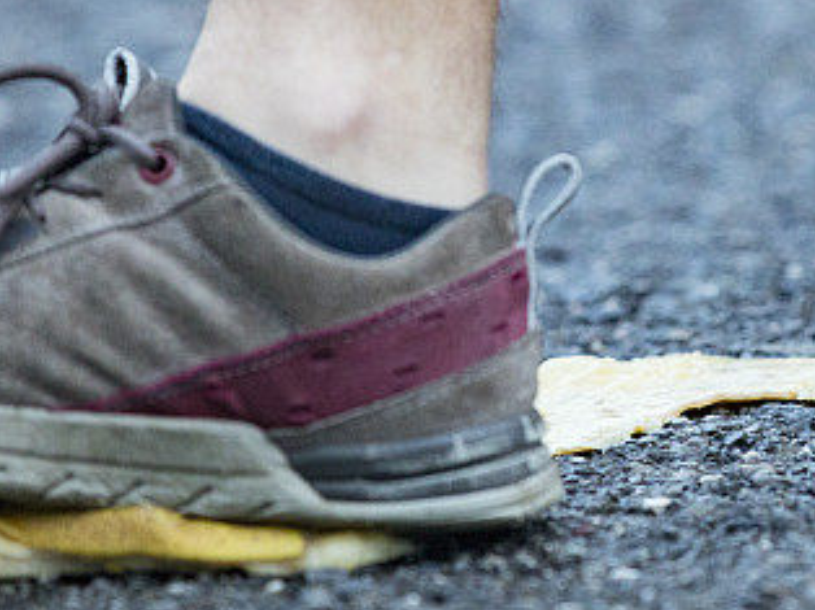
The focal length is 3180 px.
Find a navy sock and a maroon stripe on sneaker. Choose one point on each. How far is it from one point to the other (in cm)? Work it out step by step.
Navy sock: at (312, 193), depth ≈ 90.4 cm
Maroon stripe on sneaker: at (349, 356), depth ≈ 89.6 cm
Offset across the image ≈ 4.7 cm
Depth offset = 90.4 - 89.6 = 0.8 cm
Straight-line distance = √(offset across the image² + depth offset²) = √(4.7² + 0.8²) = 4.8 cm
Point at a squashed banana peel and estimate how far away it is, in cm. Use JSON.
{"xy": [263, 549], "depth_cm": 90.3}
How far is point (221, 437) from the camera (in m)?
0.895
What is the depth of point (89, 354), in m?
0.889
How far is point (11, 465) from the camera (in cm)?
88.6
